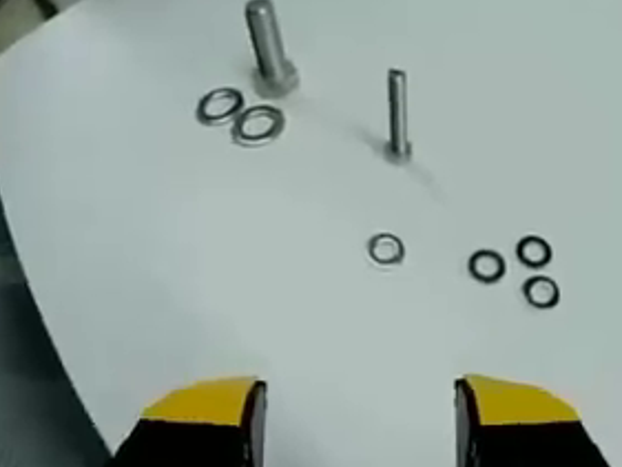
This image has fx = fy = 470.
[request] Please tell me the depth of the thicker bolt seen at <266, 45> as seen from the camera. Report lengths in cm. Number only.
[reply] 28.7
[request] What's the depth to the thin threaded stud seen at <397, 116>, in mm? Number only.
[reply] 242
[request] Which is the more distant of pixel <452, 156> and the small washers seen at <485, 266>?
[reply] pixel <452, 156>
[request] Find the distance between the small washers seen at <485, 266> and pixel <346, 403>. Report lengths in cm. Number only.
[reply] 9.5
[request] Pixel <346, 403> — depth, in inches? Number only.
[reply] 7.8
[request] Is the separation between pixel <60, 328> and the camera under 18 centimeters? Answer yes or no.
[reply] No.
